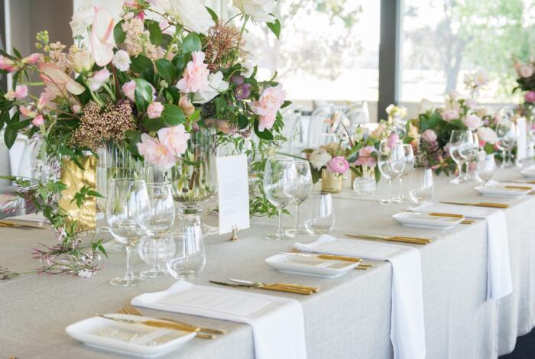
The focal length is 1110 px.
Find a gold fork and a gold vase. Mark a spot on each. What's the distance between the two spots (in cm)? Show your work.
Gold fork: pixel (199, 335), depth ≈ 175.1 cm
Gold vase: pixel (74, 186), depth ≈ 245.8 cm
Offset in the image plane ≈ 39.7 cm
Depth offset = 245.8 − 175.1 = 70.7 cm
Distance = √(offset in the image plane² + depth offset²) = √(39.7² + 70.7²) = 81.1 cm
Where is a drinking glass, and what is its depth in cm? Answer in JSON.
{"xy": [128, 219], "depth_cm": 197.1}
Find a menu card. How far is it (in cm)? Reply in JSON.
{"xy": [233, 192], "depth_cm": 238.7}
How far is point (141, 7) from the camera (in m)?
2.286
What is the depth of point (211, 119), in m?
2.389
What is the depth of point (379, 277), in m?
2.175
